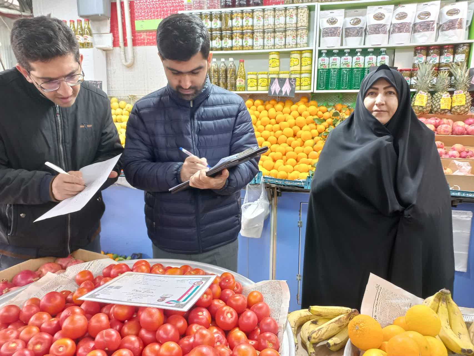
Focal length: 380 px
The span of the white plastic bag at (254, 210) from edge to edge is 0.6 feet.
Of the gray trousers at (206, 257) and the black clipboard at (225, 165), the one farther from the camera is the gray trousers.
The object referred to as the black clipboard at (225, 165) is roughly 1.1 feet long.
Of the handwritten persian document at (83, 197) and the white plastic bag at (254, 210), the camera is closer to the handwritten persian document.
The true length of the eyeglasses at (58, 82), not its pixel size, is 0.5 feet.
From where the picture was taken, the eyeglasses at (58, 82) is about 3.9 feet away.
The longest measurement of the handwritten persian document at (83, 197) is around 1.1 feet.
